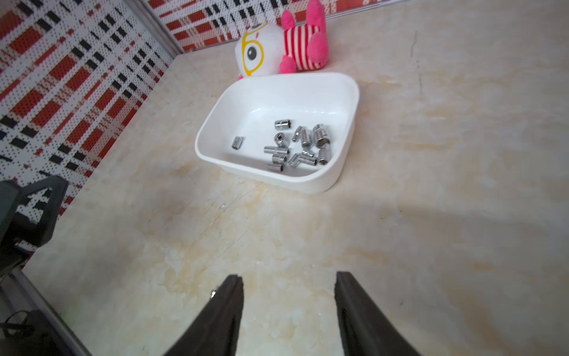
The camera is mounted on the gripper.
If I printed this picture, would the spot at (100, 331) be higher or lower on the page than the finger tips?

Lower.

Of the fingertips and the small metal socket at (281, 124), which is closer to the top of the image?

The small metal socket at (281, 124).

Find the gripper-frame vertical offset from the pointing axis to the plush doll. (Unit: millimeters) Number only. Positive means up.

117

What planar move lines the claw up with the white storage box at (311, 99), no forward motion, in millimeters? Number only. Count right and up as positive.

(40, 45)

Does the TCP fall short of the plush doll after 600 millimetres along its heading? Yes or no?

No.

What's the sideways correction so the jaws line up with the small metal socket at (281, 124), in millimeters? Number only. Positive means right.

-10

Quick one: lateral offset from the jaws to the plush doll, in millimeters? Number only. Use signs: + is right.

-26

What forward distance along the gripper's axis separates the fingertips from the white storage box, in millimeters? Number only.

285

